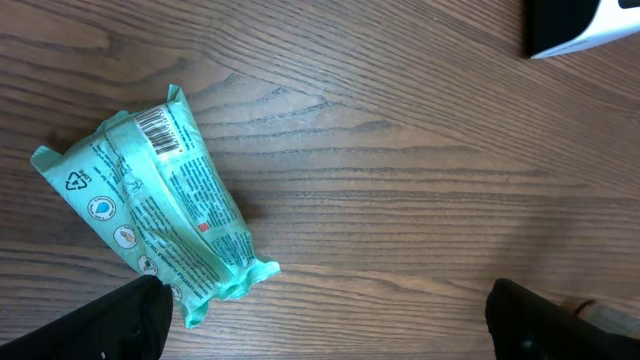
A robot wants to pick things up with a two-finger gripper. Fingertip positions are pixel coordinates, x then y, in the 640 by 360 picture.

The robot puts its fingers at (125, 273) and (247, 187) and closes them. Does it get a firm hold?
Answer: Yes

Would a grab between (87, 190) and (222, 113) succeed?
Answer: No

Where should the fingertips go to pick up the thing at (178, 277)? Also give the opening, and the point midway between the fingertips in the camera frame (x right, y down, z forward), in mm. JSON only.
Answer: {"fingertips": [[100, 252], [238, 171]], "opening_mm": 90, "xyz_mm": [-89, 18, 193]}

